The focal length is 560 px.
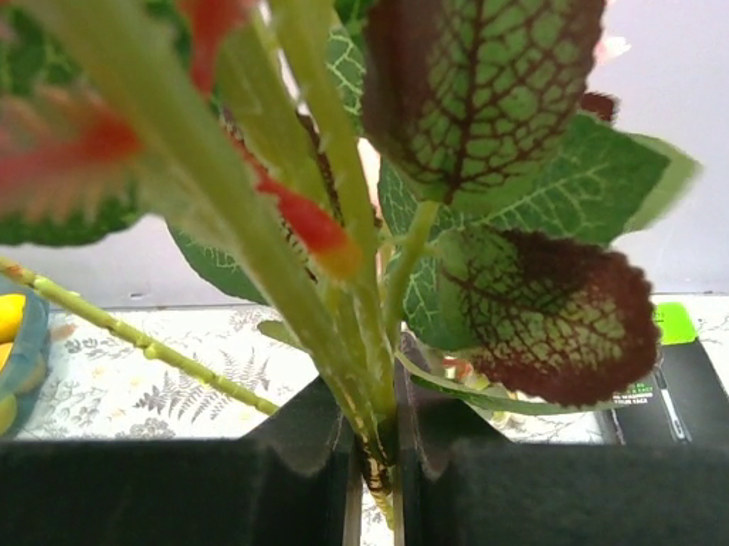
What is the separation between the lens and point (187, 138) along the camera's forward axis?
0.053m

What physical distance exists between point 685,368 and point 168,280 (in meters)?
0.594

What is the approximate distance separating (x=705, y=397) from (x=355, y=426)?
0.469 meters

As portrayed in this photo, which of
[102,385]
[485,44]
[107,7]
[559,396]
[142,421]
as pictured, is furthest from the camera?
[102,385]

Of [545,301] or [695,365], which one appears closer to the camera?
[545,301]

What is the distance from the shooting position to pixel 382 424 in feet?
0.313

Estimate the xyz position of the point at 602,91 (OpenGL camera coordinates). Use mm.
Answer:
(208, 159, -478)

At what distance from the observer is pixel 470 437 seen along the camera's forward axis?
7.8 cm

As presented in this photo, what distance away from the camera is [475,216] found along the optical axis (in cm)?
8.8

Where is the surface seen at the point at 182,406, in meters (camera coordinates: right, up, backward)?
(-0.199, -0.146, -0.615)

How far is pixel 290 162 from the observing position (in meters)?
0.073

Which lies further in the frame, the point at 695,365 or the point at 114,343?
the point at 114,343

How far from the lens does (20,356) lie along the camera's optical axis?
60.4cm

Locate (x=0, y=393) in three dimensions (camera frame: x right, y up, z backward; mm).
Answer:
(-371, -123, -577)

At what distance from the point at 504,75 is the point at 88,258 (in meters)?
0.746

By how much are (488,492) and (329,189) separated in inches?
2.18

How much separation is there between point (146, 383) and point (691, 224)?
0.618 metres

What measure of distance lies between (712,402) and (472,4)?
0.491 m

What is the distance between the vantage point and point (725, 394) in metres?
0.450

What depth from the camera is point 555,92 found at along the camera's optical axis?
0.073m

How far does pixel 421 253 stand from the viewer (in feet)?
0.328

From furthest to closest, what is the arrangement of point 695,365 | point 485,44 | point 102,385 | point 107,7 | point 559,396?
1. point 102,385
2. point 695,365
3. point 559,396
4. point 485,44
5. point 107,7

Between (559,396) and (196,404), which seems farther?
(196,404)
